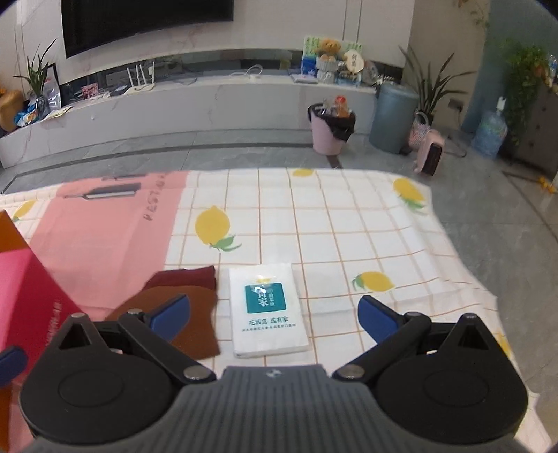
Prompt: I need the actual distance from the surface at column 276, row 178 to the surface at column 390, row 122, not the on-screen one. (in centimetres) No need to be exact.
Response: 118 centimetres

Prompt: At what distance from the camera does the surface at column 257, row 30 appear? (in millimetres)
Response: 1193 millimetres

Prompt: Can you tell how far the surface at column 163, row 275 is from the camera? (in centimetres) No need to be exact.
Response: 27 centimetres

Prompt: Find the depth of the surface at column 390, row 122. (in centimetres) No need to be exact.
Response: 125 centimetres

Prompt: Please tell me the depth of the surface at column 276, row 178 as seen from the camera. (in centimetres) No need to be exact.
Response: 40 centimetres

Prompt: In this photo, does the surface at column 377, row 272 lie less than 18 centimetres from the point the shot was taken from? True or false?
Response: False

